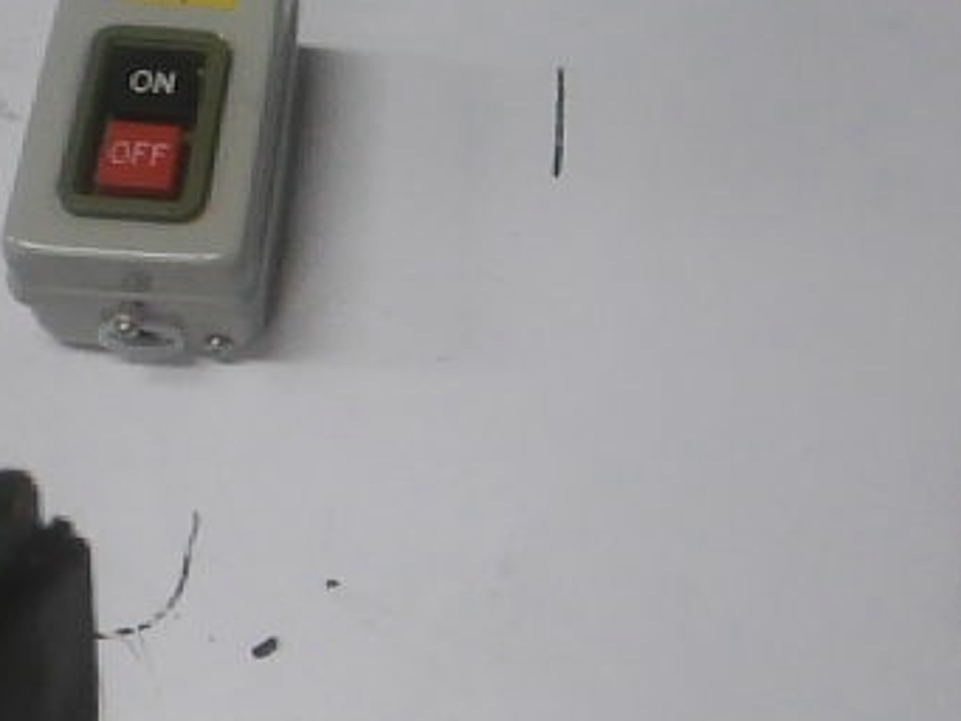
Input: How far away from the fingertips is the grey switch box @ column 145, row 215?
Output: 213 millimeters
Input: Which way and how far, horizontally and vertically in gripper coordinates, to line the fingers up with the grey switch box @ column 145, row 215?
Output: 83 millimeters to the left, 46 millimeters down
